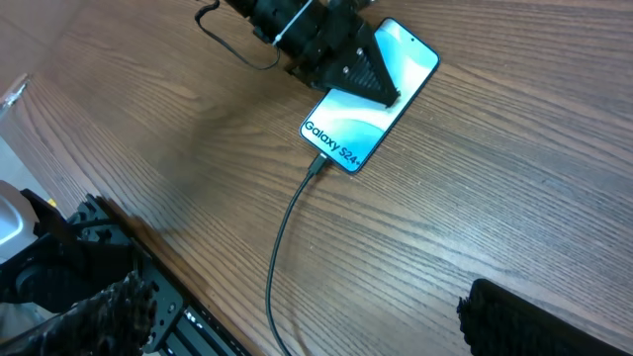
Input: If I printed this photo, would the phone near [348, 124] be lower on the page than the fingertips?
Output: No.
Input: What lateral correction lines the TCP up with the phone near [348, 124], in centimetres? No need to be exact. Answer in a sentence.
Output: That's 3 cm to the right.
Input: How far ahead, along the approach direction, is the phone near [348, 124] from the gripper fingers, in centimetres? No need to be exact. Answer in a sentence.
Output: The phone near [348, 124] is 26 cm ahead.
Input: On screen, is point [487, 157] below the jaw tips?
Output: No.
